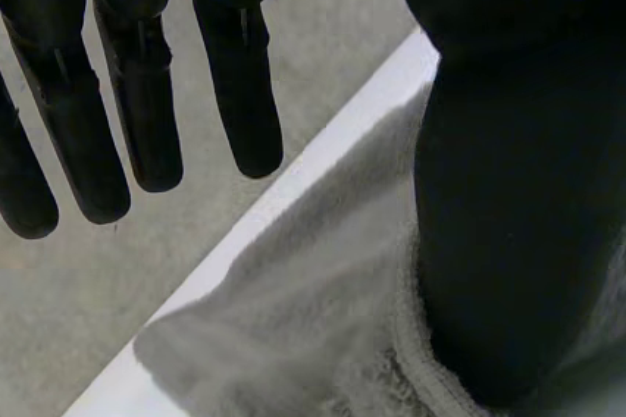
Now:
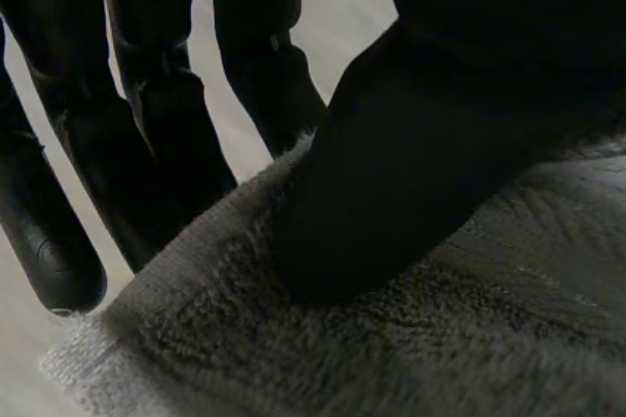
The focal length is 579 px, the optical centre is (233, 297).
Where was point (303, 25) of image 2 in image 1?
out of view
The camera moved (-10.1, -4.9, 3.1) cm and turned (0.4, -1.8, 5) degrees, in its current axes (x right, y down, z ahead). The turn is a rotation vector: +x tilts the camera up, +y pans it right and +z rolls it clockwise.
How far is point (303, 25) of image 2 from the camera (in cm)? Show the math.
In image 1: out of view, so can't triangulate
Estimated depth ≈ 58.7 cm
